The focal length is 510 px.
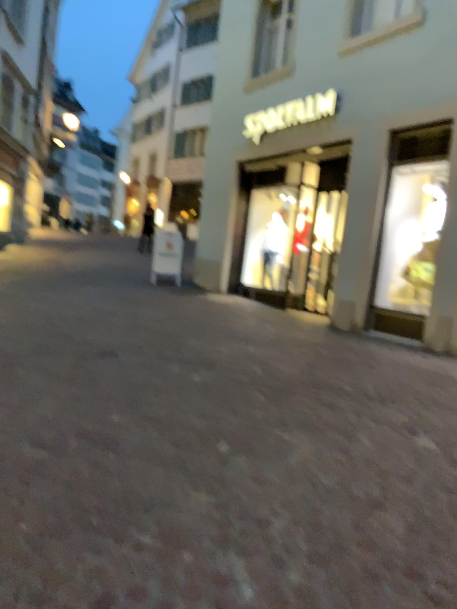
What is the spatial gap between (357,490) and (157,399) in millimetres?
1599

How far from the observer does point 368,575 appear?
1885mm

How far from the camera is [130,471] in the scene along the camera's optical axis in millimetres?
2602

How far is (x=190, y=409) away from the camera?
11.4 ft

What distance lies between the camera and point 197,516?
7.25ft

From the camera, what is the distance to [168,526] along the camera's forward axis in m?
2.13

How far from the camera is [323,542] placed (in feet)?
6.80

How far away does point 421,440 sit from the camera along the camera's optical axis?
3092 millimetres

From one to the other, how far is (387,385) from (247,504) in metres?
2.20

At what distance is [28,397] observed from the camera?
11.7 feet

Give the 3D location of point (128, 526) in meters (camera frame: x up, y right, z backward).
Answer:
(-0.95, -0.41, -2.13)

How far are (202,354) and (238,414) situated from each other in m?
1.35

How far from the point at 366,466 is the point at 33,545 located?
168cm

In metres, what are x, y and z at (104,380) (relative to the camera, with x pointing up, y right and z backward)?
(-0.64, -0.95, -3.94)

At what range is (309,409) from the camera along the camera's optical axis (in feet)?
11.6

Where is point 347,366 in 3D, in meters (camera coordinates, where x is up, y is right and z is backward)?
(-0.62, 1.09, -4.63)

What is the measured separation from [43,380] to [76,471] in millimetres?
1514
